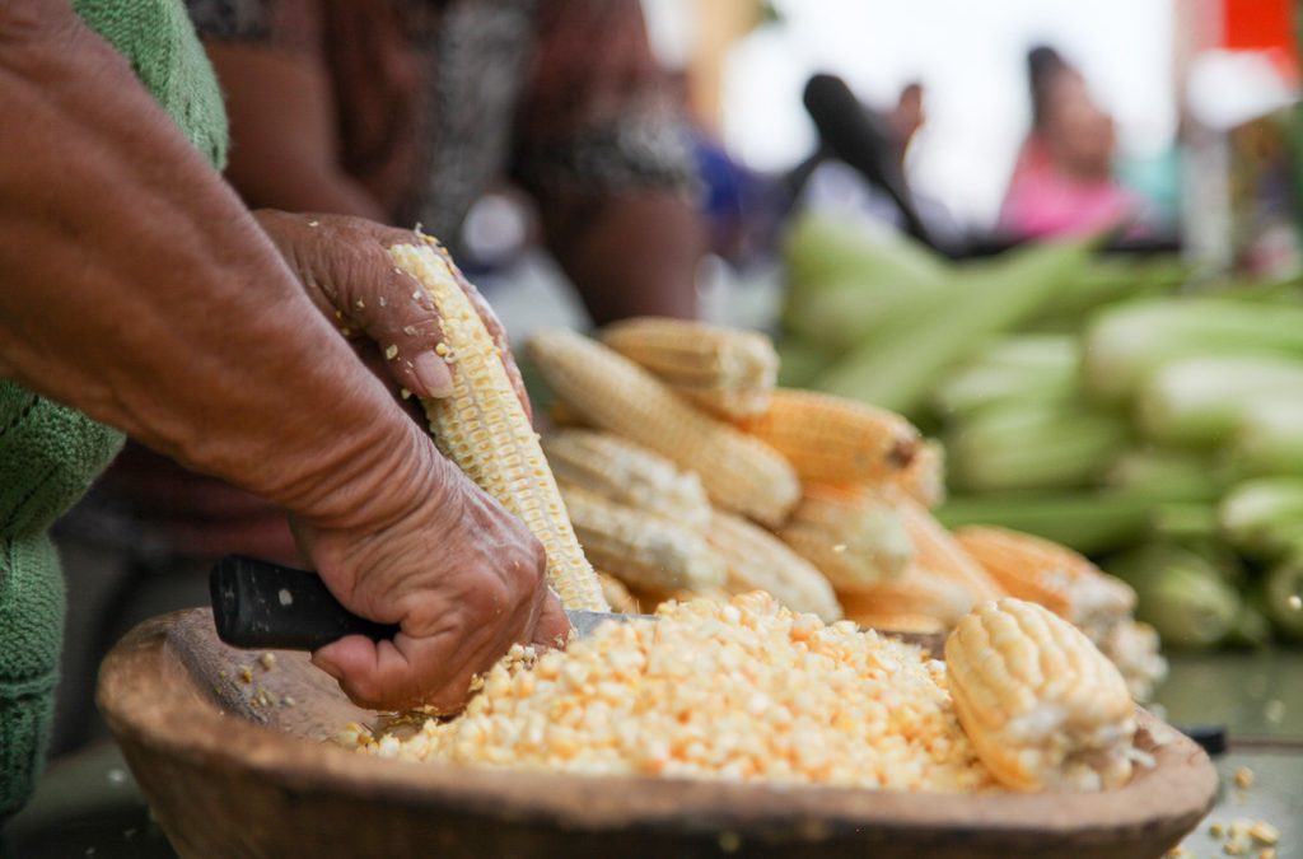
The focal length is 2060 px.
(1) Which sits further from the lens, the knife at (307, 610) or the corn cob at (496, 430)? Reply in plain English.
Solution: Checking the corn cob at (496, 430) against the knife at (307, 610), the farther from the camera turns out to be the corn cob.
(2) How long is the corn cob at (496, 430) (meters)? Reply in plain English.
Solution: Taking its longest dimension, the corn cob at (496, 430) measures about 0.194 m.
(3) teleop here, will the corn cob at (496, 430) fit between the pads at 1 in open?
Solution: No.
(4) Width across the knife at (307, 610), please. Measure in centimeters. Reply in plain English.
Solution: The knife at (307, 610) is roughly 3.2 cm across.
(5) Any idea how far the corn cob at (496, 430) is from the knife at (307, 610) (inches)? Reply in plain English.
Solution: Going straight from the corn cob at (496, 430) to the knife at (307, 610) covers 6.9 in.
